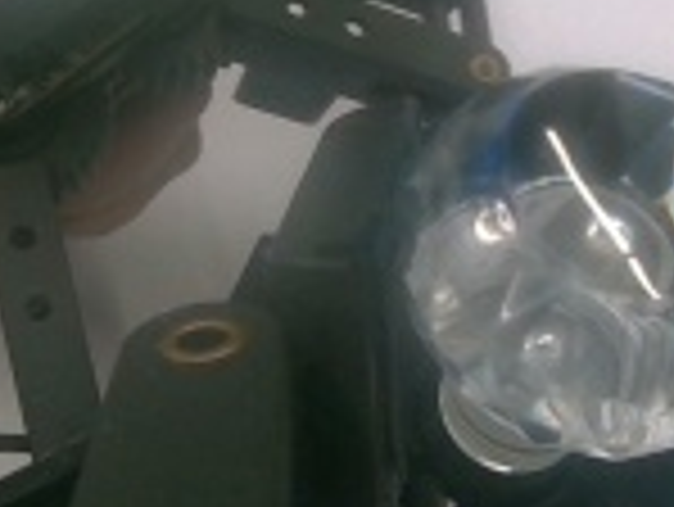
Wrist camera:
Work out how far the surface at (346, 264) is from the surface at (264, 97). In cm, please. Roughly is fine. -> 11
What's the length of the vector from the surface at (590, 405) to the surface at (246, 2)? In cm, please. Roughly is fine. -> 10
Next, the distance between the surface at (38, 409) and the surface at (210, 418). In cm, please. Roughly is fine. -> 9
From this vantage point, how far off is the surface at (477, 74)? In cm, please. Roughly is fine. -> 17
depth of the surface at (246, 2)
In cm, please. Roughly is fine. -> 16
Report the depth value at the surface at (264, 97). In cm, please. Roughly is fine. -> 18
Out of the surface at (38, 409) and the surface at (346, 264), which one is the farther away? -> surface at (38, 409)
